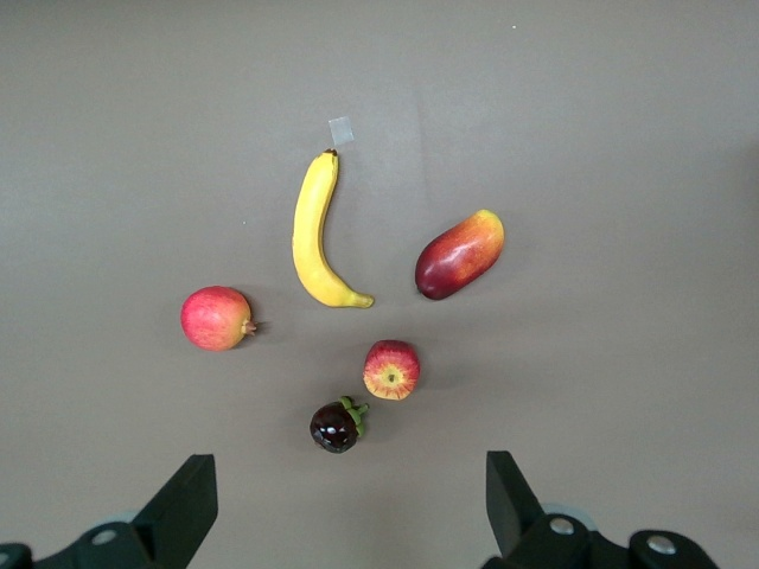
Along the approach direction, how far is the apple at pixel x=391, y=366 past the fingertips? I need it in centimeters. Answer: about 35.5 cm
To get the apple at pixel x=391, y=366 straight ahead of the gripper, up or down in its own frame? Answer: down
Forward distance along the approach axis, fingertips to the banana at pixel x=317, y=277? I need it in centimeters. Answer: about 38.1 cm
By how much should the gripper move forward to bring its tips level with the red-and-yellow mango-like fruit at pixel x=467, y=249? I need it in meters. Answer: about 0.347 m
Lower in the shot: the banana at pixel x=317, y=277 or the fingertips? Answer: the fingertips
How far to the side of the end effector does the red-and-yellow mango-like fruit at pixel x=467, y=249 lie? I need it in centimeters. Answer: right by 10.2 cm
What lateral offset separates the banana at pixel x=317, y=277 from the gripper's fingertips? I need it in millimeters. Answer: left by 68 mm
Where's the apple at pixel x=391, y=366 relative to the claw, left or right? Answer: right
